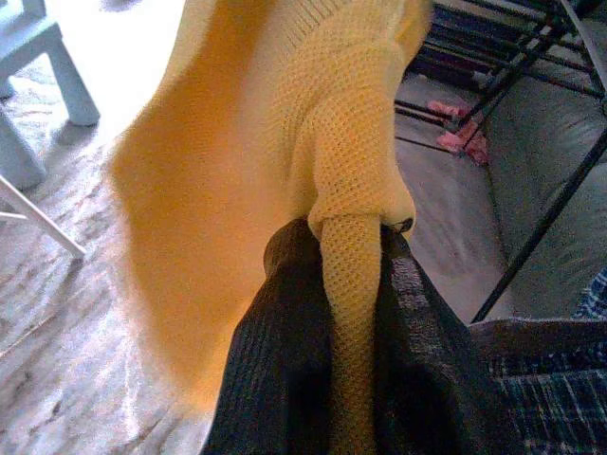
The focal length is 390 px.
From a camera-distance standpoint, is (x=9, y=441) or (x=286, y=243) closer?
(x=286, y=243)

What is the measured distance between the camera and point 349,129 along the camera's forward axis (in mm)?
66

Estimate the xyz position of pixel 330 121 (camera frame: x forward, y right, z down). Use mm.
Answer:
(67, 4, -17)

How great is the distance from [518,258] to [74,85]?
3.472 feet

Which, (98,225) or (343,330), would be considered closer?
(343,330)

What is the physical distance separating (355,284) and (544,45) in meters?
1.05

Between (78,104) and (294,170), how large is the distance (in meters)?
1.09

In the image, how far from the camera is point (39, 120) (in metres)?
0.98

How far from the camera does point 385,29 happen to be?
7.2cm

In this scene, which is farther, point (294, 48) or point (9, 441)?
point (9, 441)

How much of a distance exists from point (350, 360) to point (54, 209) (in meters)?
0.97

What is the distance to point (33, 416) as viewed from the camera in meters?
0.62

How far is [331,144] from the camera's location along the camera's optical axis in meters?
0.07

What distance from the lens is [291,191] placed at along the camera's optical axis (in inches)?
3.24

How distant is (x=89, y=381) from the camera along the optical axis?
664mm

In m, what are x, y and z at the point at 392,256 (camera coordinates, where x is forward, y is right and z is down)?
(0.067, 0.015, 0.006)

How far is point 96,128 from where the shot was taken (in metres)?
1.01

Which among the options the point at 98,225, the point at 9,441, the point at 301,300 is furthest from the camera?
the point at 98,225

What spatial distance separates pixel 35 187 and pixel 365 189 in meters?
1.03

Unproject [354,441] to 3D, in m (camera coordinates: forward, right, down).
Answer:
(0.060, 0.007, 0.035)

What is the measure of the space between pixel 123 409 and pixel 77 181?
54.0cm

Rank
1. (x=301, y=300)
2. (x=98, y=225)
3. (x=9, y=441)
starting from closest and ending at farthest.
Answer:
(x=301, y=300) → (x=9, y=441) → (x=98, y=225)

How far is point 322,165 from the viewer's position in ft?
0.22
